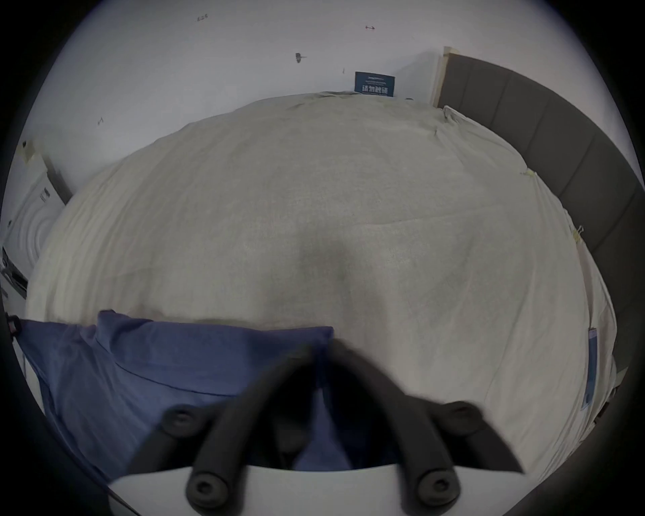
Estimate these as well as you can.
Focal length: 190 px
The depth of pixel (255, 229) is 0.171m.
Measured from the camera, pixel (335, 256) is 0.156m away.
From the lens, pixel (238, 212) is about 0.185m away.
